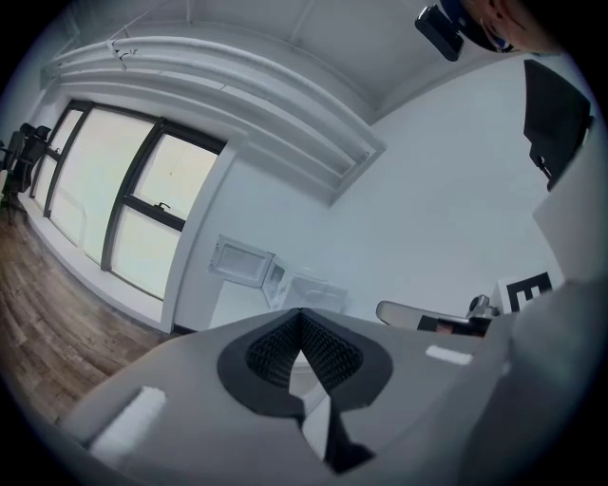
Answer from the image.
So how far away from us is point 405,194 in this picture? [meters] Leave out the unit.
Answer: 0.641
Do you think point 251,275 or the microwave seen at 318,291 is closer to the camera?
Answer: microwave seen at 318,291
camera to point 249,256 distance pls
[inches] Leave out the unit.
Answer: 32.6
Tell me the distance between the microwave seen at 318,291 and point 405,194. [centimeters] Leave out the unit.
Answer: 66.0
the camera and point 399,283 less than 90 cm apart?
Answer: Yes
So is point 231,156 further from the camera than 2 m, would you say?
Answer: No
